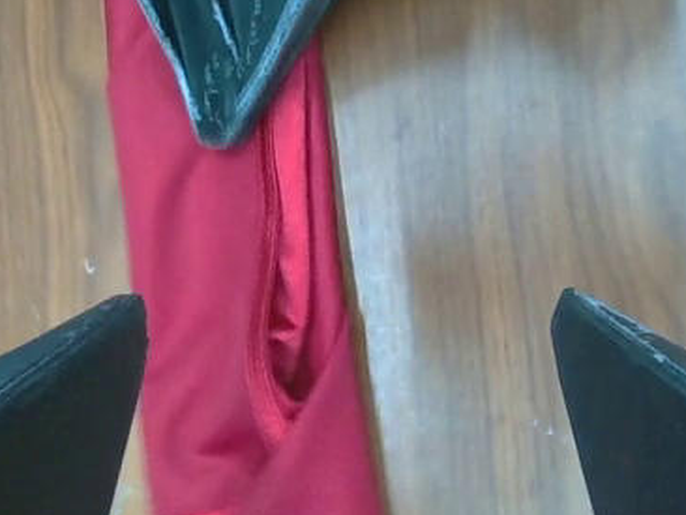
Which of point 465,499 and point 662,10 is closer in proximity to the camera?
point 662,10

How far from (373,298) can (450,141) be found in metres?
0.059

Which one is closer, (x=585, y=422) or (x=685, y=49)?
(x=585, y=422)

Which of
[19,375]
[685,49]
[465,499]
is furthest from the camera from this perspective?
[465,499]

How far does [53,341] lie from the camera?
0.377ft

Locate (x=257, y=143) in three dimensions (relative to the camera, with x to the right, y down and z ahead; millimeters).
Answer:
(-29, -39, 251)

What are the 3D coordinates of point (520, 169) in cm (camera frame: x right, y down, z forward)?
(5.7, -2.8, 23.5)

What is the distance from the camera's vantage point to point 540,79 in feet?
0.759

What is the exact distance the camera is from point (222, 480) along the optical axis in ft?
0.817

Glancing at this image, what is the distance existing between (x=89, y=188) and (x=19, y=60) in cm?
6.1

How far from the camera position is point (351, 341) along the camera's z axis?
0.250 metres

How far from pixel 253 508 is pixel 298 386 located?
0.134 ft

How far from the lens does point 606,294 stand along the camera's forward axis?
229mm

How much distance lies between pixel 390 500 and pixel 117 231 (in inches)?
5.50

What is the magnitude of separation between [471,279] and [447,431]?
0.167 feet

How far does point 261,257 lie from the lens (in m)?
0.244

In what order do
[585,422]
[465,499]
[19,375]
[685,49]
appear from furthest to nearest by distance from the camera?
[465,499]
[685,49]
[585,422]
[19,375]

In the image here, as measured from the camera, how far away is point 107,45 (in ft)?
0.861

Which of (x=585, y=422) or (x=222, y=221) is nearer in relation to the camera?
(x=585, y=422)

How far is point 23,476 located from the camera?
3.82 inches

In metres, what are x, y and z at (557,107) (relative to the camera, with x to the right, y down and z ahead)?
(0.068, -0.048, 0.230)

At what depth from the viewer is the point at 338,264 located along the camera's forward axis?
0.815ft

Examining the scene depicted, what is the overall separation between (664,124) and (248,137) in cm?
13.4
